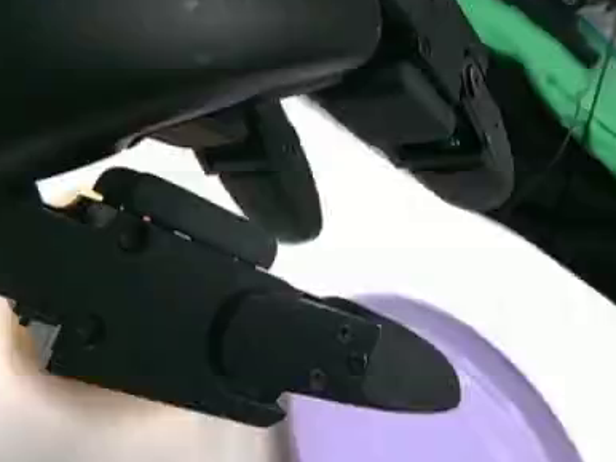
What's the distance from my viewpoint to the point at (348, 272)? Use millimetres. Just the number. 413
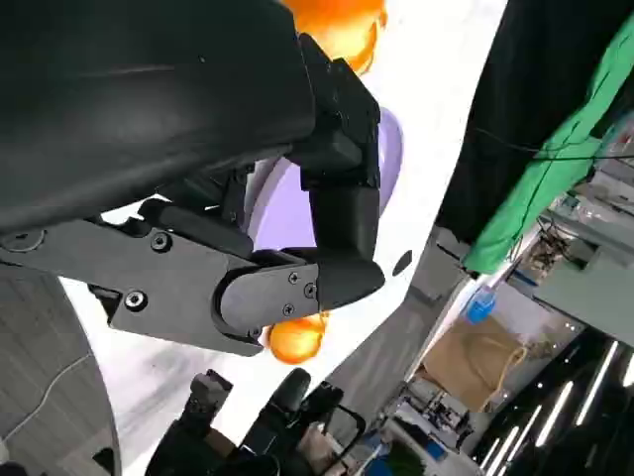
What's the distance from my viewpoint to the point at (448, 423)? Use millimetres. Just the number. 3976
